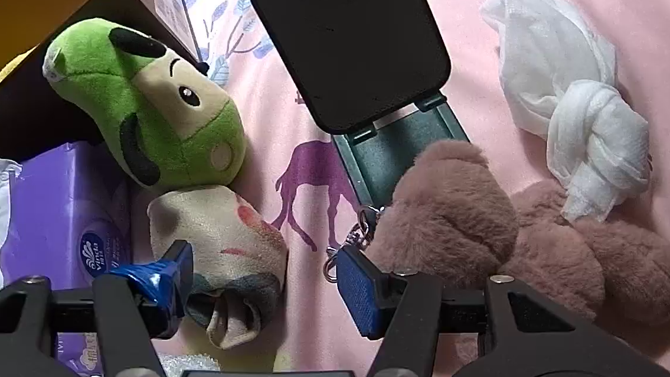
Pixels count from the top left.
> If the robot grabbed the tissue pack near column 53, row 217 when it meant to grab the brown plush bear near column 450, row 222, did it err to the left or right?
Left
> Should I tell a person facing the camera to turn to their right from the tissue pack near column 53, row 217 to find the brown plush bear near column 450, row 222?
No
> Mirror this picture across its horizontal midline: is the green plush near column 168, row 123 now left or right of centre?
Left
